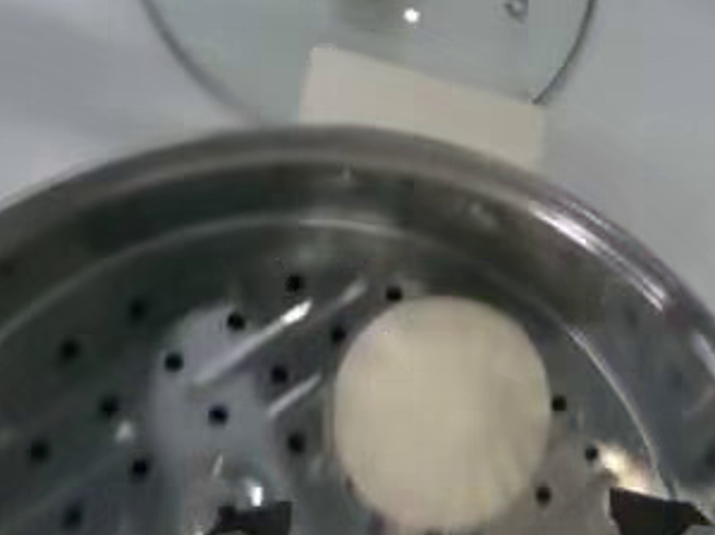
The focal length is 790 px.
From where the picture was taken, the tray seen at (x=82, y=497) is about 25.5 cm away.
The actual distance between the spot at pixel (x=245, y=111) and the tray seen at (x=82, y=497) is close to 25.6 cm.
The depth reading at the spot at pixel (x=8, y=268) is 22.8 cm.
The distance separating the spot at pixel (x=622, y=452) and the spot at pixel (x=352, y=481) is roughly 9.9 cm.
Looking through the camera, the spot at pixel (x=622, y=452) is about 27.7 cm away.
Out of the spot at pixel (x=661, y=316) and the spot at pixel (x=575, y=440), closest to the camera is the spot at pixel (x=661, y=316).
